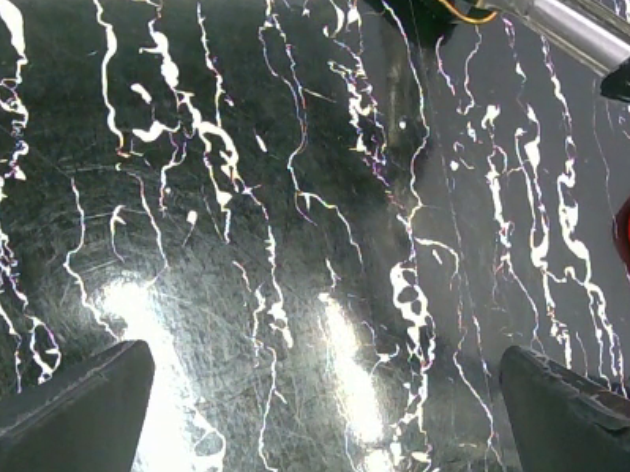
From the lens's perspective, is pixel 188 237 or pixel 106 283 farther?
pixel 188 237

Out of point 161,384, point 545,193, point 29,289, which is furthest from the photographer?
point 545,193

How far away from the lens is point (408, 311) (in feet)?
1.288

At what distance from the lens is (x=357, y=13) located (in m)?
0.395

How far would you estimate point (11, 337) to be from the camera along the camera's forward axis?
28.2 cm

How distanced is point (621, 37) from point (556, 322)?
0.214 metres

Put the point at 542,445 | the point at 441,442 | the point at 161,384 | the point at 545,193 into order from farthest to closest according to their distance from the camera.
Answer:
the point at 545,193
the point at 441,442
the point at 161,384
the point at 542,445

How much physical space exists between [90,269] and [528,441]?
0.772 feet

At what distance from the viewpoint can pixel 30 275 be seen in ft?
0.948

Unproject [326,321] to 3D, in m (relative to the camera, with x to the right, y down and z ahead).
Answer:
(0.007, 0.051, 0.363)

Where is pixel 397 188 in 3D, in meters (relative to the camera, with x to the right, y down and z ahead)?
(0.053, -0.030, 0.397)

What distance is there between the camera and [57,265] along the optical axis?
0.968 ft

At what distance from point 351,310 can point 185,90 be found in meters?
0.157

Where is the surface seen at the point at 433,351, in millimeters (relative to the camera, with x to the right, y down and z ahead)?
(78, 76, 400)

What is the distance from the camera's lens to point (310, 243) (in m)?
0.363

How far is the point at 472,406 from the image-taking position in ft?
1.352

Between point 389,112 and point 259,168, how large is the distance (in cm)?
10.1

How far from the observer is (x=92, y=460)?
112mm

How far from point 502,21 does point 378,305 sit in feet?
0.776

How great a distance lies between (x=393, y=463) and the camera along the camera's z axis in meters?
0.377

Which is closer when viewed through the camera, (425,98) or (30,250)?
(30,250)

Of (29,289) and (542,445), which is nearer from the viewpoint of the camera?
(542,445)
